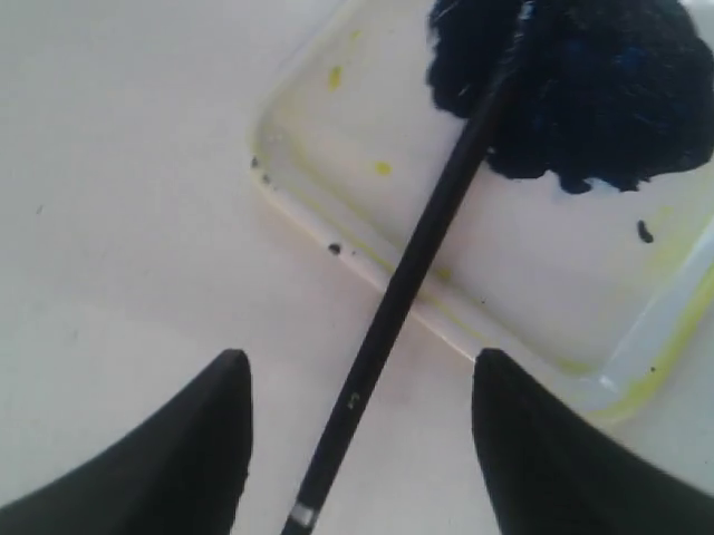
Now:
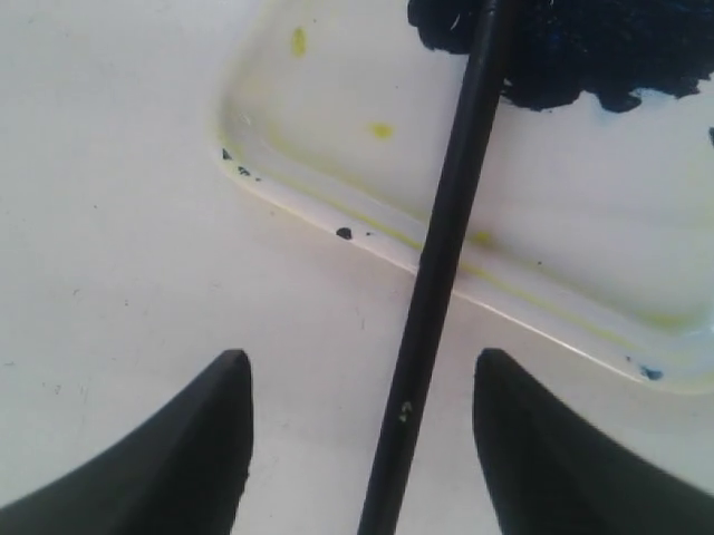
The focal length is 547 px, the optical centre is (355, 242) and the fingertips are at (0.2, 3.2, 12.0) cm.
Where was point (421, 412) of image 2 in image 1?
[365, 403]
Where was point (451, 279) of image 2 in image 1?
[411, 298]
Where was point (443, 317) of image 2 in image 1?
[398, 330]
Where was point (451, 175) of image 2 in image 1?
[431, 215]
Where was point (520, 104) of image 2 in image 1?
[497, 170]
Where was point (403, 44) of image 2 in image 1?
[416, 100]
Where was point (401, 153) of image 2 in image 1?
[394, 191]
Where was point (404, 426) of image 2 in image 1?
[350, 411]
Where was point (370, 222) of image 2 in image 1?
[358, 243]
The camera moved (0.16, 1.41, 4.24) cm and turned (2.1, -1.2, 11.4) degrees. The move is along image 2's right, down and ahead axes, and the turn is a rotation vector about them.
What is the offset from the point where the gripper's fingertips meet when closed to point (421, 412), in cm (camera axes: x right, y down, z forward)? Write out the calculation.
Same point in image 1: (365, 403)
Lens distortion: small
Without the rotation = (365, 403) rotated by (-2.1, 1.2, -11.4) degrees = (411, 419)
Disparity in x = 411 - 421 = -10 px
Pixels from centre = 411 - 355 = 56 px
Depth = (focal length * move right - pixels from centre * move ahead) / disparity = (547 * 0.16 - 56 * 4.24) / (-10) = (87.52 - 237.44) / (-10) = -149.92 / (-10) = 15.0 cm
Right of the camera = (x - centre x) * depth / focal length = (421 - 355) * 15.0 / 547 = 1.8 cm
Down from the camera = (y - centre y) * depth / focal length = (412 - 242) * 15.0 / 547 = 4.7 cm
From the fingertips = (right, down, depth) - fingertips = (1.8, 4.7, 15.0) - (0.2, 3.2, 12.0) = (1.6, 1.5, 3.0) cm
Would closing now pinch that exact spot? no
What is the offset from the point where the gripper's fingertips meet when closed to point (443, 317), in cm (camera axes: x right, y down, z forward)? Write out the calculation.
Same point in image 1: (398, 330)
Lens distortion: small
Without the rotation = (398, 330) rotated by (-2.1, 1.2, -11.4) degrees = (428, 339)
Disparity in y = 339 - 317 = 22 px
Pixels from centre = 339 - 242 = 97 px
Depth = (focal length * move down - pixels from centre * move ahead) / disparity = (547 * 1.41 - 97 * 4.24) / 22 = (771.27 - 411.28) / 22 = 359.99 / 22 = 16.4 cm
Right of the camera = (x - centre x) * depth / focal length = (443 - 355) * 16.4 / 547 = 2.6 cm
Down from the camera = (y - centre y) * depth / focal length = (317 - 242) * 16.4 / 547 = 2.2 cm
From the fingertips = (right, down, depth) - fingertips = (2.6, 2.2, 16.4) - (0.2, 3.2, 12.0) = (2.4, -1.0, 4.4) cm
Would closing now pinch that exact spot? no
